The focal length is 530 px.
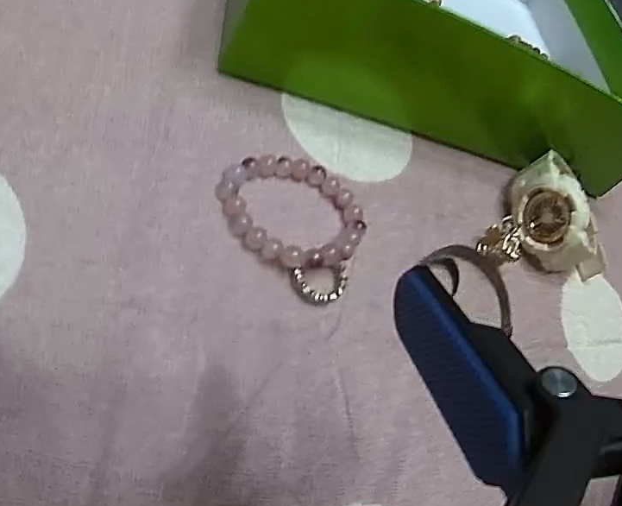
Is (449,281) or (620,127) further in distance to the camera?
(620,127)

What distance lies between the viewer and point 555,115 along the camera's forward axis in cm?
25.4

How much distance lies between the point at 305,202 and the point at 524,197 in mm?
122

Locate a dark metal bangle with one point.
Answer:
(480, 275)

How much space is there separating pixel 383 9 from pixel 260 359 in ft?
0.459

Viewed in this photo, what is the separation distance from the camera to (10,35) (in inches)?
7.24

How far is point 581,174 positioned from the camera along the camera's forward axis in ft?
1.004

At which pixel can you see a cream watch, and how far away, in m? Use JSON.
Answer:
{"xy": [553, 211], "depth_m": 0.255}

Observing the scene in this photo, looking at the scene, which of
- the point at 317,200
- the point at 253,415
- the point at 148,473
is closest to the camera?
the point at 148,473

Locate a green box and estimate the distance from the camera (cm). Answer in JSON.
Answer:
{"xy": [393, 55], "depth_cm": 21.8}

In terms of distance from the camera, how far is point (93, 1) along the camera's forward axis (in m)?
0.211

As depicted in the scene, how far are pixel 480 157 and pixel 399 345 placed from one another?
0.426 feet

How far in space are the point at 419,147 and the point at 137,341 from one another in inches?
6.76

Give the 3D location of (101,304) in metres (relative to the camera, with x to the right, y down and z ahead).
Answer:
(-0.067, 0.019, 0.165)

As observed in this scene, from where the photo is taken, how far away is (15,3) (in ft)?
0.625

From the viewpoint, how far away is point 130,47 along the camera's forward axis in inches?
8.27

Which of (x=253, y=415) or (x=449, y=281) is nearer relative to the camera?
(x=253, y=415)

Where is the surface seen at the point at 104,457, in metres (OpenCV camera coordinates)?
(-0.058, 0.066, 0.147)

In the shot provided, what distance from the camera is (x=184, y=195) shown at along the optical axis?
195 mm

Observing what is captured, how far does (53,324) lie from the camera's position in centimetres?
15.5

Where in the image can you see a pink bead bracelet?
(290, 219)
